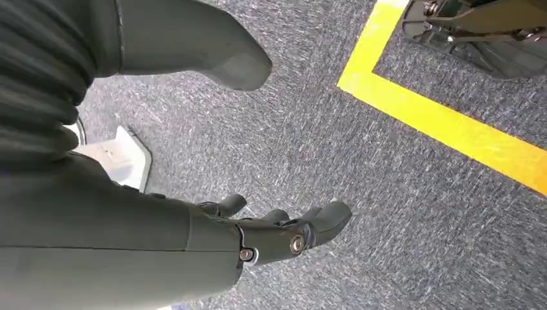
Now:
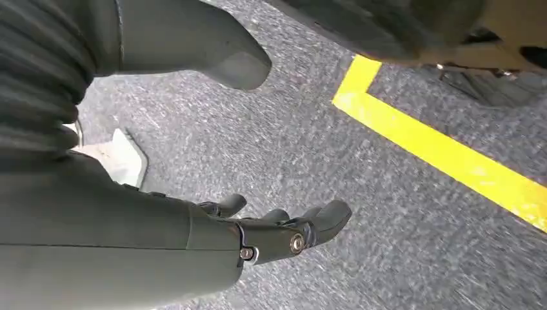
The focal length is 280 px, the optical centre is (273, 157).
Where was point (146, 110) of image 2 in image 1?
[147, 105]
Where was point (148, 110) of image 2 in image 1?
[149, 105]
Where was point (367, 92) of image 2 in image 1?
[373, 72]
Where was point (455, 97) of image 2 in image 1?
[466, 72]
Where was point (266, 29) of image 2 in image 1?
[265, 14]
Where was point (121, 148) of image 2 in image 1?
[125, 145]
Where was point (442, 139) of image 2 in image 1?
[454, 115]
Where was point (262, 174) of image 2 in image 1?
[268, 163]
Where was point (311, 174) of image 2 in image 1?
[318, 160]
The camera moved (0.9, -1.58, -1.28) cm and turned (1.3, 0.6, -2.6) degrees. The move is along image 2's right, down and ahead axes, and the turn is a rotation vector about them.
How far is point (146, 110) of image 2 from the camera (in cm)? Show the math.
Same point in image 1: (147, 105)
Lens distortion: small
Corrected for the turn = (147, 105) rotated by (-1.3, -0.6, 2.6) degrees = (146, 106)
Shift in y = 106 − 110 = -4 px, too small to triangulate
Depth ≈ 116.2 cm
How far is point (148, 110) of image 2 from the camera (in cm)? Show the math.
Same point in image 1: (149, 105)
Lens distortion: small
Corrected for the turn = (149, 105) rotated by (-1.3, -0.6, 2.6) degrees = (148, 106)
Shift in y = 106 − 110 = -4 px, too small to triangulate
Depth ≈ 115.8 cm
